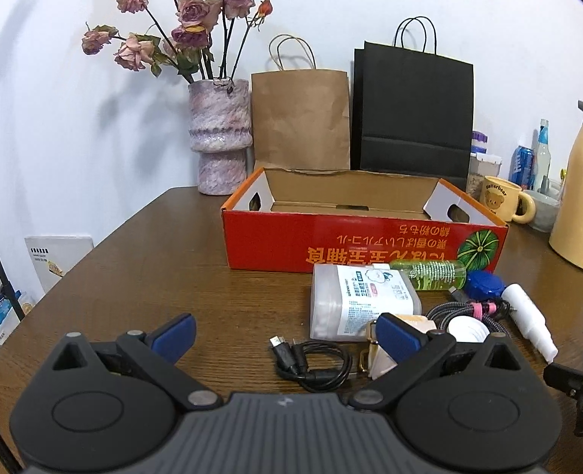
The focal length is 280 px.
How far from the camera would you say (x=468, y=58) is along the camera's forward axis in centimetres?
51.3

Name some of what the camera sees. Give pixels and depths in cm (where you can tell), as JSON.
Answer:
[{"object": "white spray bottle", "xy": [527, 319]}, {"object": "open red cardboard box", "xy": [364, 243], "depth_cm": 28.3}, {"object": "black USB cable", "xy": [311, 364]}, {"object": "clear wipes container", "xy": [360, 300]}, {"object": "blue lid", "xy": [483, 285], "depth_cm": 24.9}, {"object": "brown paper bag", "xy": [300, 118], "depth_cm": 55.0}]

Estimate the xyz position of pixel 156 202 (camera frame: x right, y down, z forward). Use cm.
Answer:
(-28.7, -7.5, 55.1)

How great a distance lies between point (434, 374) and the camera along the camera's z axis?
0.240 ft

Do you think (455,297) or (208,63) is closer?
(455,297)

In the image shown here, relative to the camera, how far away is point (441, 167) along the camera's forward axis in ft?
1.73

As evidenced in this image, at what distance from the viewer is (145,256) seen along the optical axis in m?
0.34

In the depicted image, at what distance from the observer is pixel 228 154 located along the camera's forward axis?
0.54m

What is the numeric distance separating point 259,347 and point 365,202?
360 millimetres

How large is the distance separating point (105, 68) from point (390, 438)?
0.88 m

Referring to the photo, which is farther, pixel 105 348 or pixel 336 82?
pixel 336 82

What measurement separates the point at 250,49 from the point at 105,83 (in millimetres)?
411

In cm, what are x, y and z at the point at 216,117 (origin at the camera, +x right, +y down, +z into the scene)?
(-14.2, -22.9, 49.4)

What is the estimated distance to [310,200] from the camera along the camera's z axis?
1.654ft

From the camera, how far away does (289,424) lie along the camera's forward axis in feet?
0.16

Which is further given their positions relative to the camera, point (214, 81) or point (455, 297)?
point (214, 81)

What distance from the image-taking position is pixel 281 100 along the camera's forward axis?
546mm

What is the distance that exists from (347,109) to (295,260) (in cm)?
40.1
